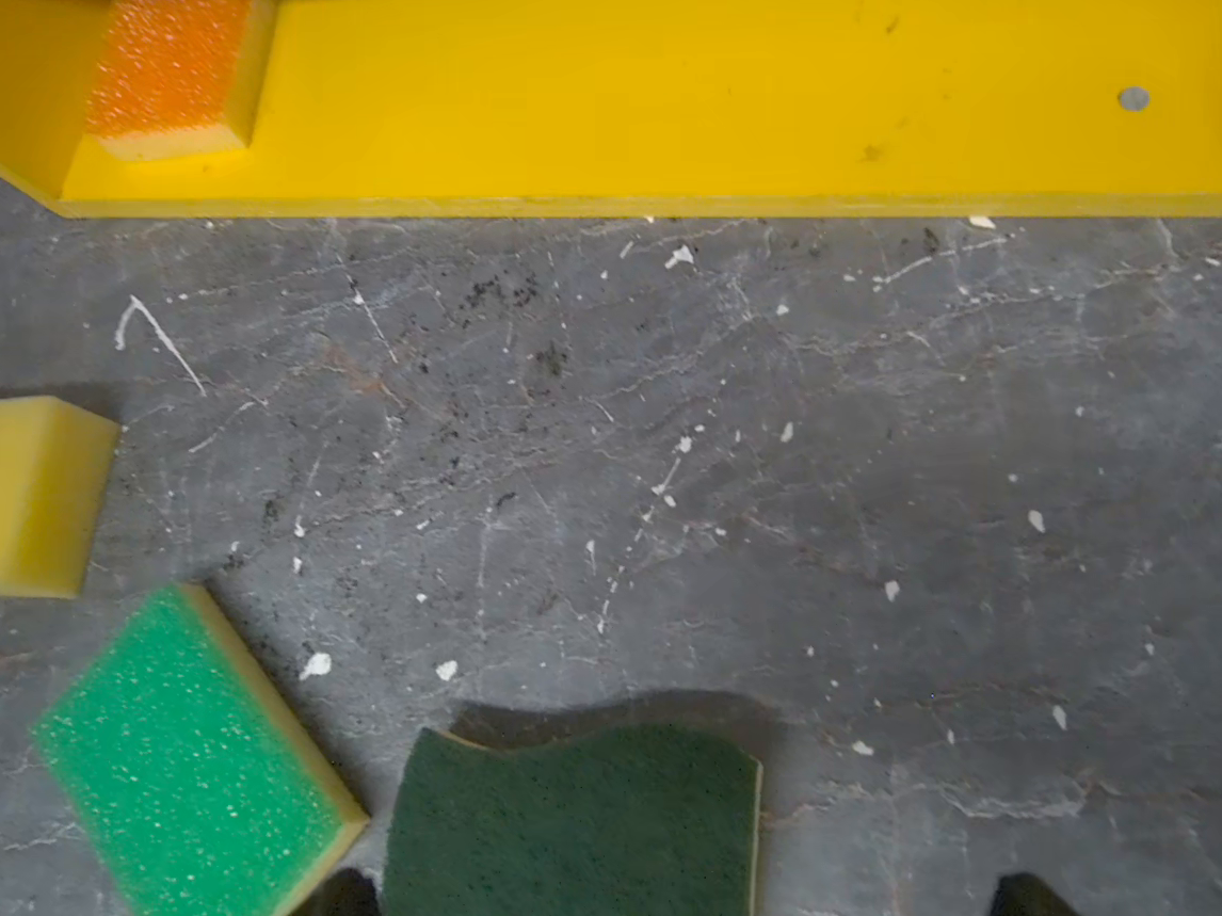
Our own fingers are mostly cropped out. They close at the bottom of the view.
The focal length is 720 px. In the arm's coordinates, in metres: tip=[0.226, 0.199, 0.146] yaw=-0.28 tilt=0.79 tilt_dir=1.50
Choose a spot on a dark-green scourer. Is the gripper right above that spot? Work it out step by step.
Dark-green scourer: at (569, 864)
Spot straight below the gripper: (761, 809)
Offset right in the picture ≈ -0.057 m
Offset up in the picture ≈ -0.014 m
Picture right, in the arm's axes = (cos(yaw), sin(yaw)) = (cos(-0.28), sin(-0.28)) = (0.961, -0.276)
Picture up, in the arm's axes = (-sin(yaw), cos(yaw)) = (0.276, 0.961)
Move = offset right * picture right + offset up * picture up = -0.057 * (0.961, -0.276) + (-0.014) * (0.276, 0.961) = (-0.059, 0.002) m
New position = tip + move = (0.226, 0.199) + (-0.059, 0.002) = (0.167, 0.201) m
Distance to move = sqrt((-0.059)^2 + 0.002^2) = 0.059 m
Lined up (within 0.02 m)? 0.059 >= 0.02, so no
